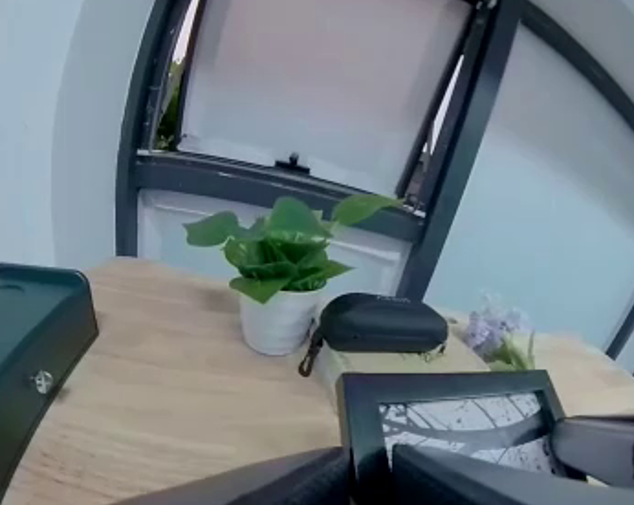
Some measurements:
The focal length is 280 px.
the point at [361, 112] distance to camera:
893 millimeters
the point at [497, 145] / the point at [361, 112] distance:
475 millimeters
farther one between the point at [396, 355] and the point at [497, 145]:
The point at [497, 145]
the point at [579, 158] observed depth:
844 millimeters
farther from camera (the point at [466, 103] vs the point at [290, 134]):
The point at [290, 134]
the point at [501, 94] depth value:
788 millimeters
